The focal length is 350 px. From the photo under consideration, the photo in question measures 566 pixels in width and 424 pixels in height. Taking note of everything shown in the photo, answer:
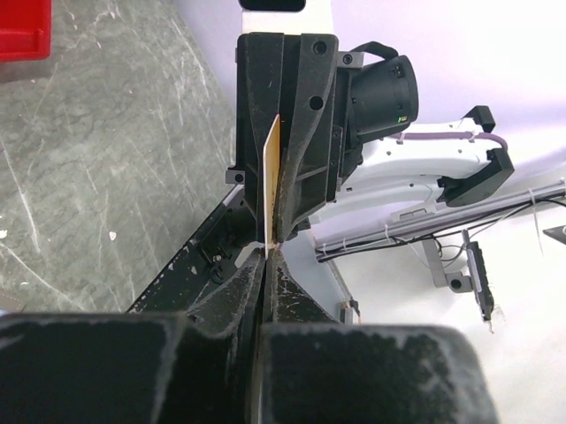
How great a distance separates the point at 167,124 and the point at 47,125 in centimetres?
19.0

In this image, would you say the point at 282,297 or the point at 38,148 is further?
the point at 38,148

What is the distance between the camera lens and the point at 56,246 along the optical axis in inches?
13.05

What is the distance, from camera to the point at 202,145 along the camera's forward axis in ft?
1.955

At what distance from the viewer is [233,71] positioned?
74.8cm

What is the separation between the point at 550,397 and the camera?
3.905ft

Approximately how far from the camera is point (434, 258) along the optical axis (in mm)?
836

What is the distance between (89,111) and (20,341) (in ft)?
1.480

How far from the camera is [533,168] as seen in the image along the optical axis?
28.43 inches

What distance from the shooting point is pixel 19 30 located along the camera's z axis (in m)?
0.323

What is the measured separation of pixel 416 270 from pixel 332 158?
971 millimetres

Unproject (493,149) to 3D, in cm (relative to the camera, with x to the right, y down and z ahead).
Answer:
(24.7, -7.6, 40.2)

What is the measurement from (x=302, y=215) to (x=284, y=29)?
0.107 meters

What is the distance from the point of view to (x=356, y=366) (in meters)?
0.033

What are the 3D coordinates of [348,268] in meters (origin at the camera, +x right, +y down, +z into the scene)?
(0.212, 0.173, 1.119)

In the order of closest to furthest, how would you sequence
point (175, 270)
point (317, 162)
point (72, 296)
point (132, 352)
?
point (132, 352)
point (317, 162)
point (72, 296)
point (175, 270)

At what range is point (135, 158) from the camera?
1.487 ft

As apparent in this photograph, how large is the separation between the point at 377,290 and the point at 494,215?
1.658ft

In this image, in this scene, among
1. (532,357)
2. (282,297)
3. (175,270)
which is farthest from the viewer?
(532,357)

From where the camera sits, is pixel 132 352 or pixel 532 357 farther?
pixel 532 357

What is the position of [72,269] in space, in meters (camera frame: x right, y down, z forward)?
(-0.207, 0.055, 0.339)

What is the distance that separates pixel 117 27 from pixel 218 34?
0.870 feet
